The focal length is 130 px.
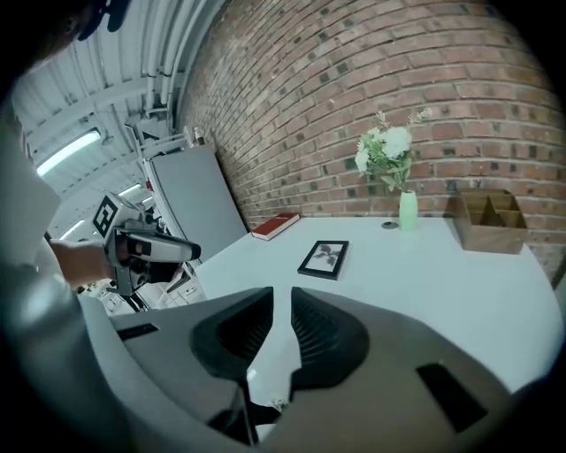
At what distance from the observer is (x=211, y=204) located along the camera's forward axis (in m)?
1.00

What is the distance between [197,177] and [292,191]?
2.514 ft

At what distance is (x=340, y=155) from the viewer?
475 millimetres

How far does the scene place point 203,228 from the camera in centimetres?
96.6

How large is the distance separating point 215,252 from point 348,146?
1.14 metres

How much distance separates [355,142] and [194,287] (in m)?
2.38

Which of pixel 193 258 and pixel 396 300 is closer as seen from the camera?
pixel 193 258

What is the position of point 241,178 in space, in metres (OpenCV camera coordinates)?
(-0.335, -0.360, 1.010)

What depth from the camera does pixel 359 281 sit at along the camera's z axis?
0.890ft

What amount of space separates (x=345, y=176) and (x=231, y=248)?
0.67 meters

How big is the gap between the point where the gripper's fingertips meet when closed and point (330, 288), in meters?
0.24

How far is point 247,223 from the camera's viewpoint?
1313 millimetres

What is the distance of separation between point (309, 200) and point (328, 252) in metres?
0.36

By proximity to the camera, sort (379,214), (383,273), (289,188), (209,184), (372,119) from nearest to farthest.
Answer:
(383,273) < (372,119) < (379,214) < (289,188) < (209,184)

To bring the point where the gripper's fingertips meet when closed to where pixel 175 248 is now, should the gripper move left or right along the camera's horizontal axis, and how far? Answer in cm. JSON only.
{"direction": "left", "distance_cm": 14.6}

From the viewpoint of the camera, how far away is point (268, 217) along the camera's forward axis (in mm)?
1009

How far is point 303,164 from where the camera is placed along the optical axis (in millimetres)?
606

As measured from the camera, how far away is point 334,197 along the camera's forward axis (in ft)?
1.91

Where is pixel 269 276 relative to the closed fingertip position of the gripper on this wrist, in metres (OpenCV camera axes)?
(-0.040, 0.113, 0.297)

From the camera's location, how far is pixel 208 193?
0.98 m

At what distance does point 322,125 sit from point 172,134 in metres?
2.73

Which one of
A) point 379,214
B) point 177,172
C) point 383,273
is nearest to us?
point 383,273

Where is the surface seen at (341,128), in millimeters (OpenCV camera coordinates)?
(216, -355, 419)

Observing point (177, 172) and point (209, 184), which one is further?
point (209, 184)

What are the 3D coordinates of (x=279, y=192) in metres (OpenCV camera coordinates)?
(-0.026, -0.190, 0.804)

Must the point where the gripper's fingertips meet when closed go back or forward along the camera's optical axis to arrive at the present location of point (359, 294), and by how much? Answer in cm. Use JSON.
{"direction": "forward", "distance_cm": 13.8}
